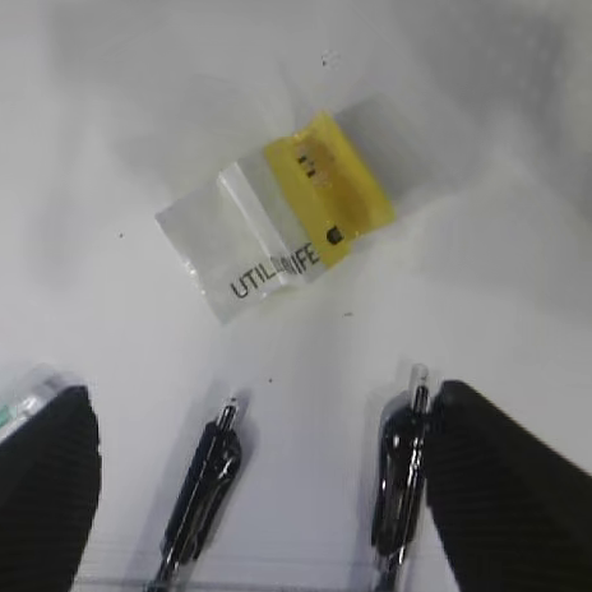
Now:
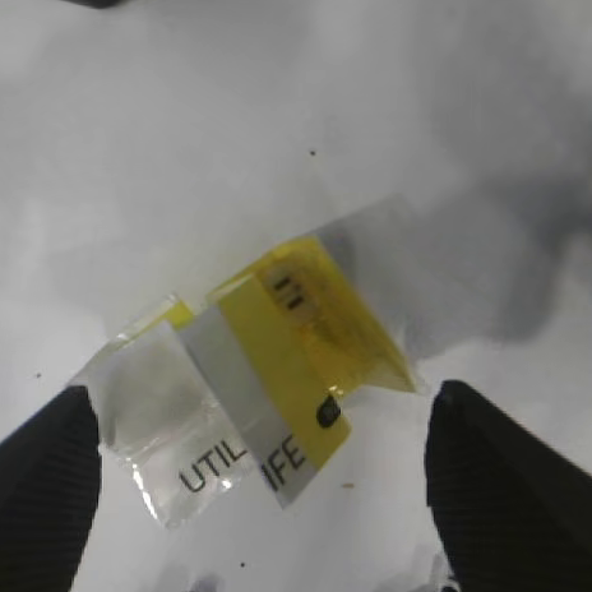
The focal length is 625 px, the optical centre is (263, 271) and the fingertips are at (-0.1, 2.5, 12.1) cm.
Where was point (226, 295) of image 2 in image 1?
[266, 145]
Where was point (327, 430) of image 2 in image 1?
[334, 246]
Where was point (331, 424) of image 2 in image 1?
[336, 243]
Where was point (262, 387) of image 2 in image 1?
[290, 208]
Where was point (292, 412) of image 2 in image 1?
[311, 229]
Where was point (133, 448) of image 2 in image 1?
[197, 263]
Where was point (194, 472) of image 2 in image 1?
[240, 284]
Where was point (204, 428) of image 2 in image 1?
[247, 253]
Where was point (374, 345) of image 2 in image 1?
[369, 197]
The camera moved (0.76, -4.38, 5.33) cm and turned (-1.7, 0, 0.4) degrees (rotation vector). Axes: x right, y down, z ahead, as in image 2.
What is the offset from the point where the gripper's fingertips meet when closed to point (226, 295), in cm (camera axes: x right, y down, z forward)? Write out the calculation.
In image 1: (266, 145)
Lens distortion: small
Corrected for the turn = (266, 145) rotated by (1.7, 0, -0.4) degrees = (265, 126)
Parallax in y = 126 − 295 = -169 px
Pixels from centre = 126 − 271 = -145 px
Depth = (focal length × move down − pixels from centre × move ahead) / parallax = (625 × (-4.38) − (-145) × 5.33) / (-169) = (-2737.5 − (-772.85)) / (-169) = -1964.65 / (-169) = 11.6 cm
Right of the camera = (x − centre x) × depth / focal length = (226 − 263) × 11.6 / 625 = -0.7 cm
Down from the camera = (y − centre y) × depth / focal length = (295 − 271) × 11.6 / 625 = 0.4 cm
Offset = (right, down, depth) − fingertips = (-0.7, 0.4, 11.6) − (-0.1, 2.5, 12.1) = (-0.6, -2.1, -0.5) cm
Between the fingers? no
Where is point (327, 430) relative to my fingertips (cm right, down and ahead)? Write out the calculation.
In image 1: (334, 246)
Lens distortion: small
Corrected for the turn = (334, 246) rotated by (1.7, 0, -0.4) degrees = (334, 227)
Parallax in y = 227 − 430 = -203 px
Pixels from centre = 227 − 271 = -44 px
Depth = (focal length × move down − pixels from centre × move ahead) / parallax = (625 × (-4.38) − (-44) × 5.33) / (-203) = (-2737.5 − (-234.52)) / (-203) = -2502.98 / (-203) = 12.3 cm
Right of the camera = (x − centre x) × depth / focal length = (327 − 263) × 12.3 / 625 = 1.3 cm
Down from the camera = (y − centre y) × depth / focal length = (430 − 271) × 12.3 / 625 = 3.1 cm
Offset = (right, down, depth) − fingertips = (1.3, 3.1, 12.3) − (-0.1, 2.5, 12.1) = (1.4, 0.6, 0.2) cm
Between the fingers? yes
